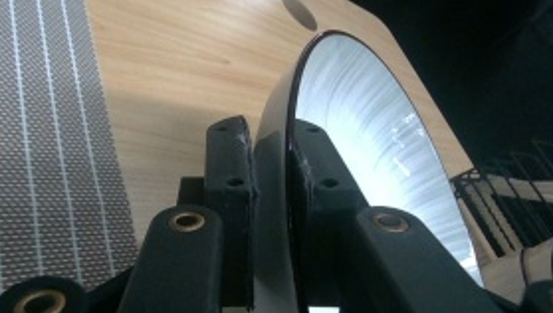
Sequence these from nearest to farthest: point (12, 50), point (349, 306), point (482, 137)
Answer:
1. point (349, 306)
2. point (12, 50)
3. point (482, 137)

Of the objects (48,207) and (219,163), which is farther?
(48,207)

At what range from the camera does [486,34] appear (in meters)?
1.329

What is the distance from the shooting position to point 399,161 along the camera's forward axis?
9.04 inches

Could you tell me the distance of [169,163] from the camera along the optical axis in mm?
199

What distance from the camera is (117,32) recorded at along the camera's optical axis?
0.721 feet

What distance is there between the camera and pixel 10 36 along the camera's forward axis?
0.169 metres

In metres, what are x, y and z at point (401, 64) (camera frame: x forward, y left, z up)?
(0.583, -0.161, 0.121)

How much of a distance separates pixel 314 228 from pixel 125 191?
0.114 metres

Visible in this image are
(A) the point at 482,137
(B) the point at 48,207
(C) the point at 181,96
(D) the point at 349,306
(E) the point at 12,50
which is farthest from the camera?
(A) the point at 482,137

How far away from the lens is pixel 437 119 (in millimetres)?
556

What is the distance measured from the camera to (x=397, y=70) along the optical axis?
0.557 m

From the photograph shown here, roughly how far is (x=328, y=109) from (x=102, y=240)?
0.112m

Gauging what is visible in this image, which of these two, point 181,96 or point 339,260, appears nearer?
point 339,260

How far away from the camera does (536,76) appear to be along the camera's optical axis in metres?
1.240

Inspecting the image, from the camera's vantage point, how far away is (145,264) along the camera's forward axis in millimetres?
62

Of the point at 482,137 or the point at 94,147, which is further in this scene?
the point at 482,137

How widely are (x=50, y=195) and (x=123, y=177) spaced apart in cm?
3.3

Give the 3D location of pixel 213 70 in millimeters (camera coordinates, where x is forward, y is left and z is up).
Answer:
(266, 40, 54)

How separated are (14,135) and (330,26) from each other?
38.0 centimetres

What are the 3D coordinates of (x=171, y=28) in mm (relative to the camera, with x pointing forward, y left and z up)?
(256, 65, 79)

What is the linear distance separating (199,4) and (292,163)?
0.234 m
